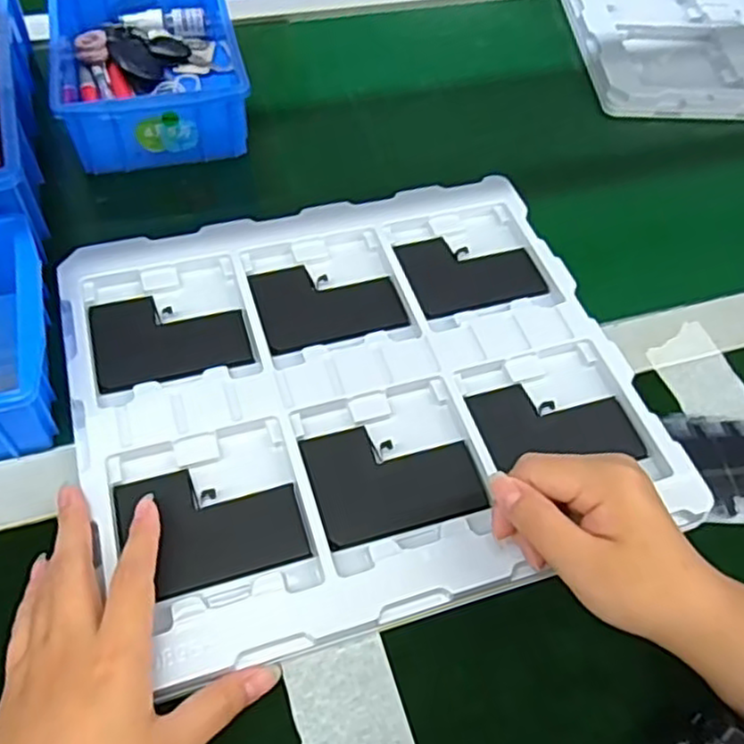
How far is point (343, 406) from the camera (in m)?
0.42
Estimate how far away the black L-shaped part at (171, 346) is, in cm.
43.1
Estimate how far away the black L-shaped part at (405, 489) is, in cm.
39.2
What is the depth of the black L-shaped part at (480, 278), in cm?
47.4
